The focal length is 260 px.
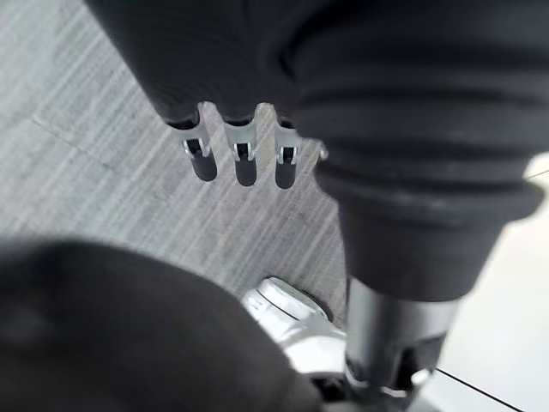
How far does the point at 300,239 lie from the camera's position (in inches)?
22.50

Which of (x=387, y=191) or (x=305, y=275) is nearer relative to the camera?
(x=387, y=191)

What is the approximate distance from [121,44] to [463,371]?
0.543m

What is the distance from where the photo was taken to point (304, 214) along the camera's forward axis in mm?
580

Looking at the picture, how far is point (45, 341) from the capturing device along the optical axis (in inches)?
3.60

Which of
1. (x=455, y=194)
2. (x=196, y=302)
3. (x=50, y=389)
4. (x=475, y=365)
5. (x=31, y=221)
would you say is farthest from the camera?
(x=31, y=221)

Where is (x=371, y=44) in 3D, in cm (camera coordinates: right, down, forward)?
(1.7, -3.3, 5.0)

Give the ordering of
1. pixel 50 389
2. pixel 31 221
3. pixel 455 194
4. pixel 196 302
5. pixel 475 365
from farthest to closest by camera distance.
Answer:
pixel 31 221 > pixel 475 365 > pixel 196 302 > pixel 50 389 > pixel 455 194

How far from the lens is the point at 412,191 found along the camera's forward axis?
0.197ft

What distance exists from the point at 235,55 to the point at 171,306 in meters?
0.097

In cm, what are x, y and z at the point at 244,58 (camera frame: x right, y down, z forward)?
(-1.0, -4.1, 6.8)

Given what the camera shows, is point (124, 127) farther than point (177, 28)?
Yes

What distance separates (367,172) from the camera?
0.063 m

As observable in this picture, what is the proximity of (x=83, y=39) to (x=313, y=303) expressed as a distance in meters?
0.784

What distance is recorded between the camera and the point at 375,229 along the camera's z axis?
74 millimetres

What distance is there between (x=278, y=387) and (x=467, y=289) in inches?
2.94

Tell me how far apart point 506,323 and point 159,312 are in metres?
0.481

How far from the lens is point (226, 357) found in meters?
0.100

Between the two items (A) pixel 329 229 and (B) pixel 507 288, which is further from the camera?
(A) pixel 329 229

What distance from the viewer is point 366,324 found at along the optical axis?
0.319 ft

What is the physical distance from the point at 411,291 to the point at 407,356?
34 mm

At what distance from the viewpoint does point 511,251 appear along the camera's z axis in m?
0.447

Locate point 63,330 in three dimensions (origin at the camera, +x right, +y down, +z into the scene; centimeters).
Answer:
(-8.1, 4.3, 9.5)
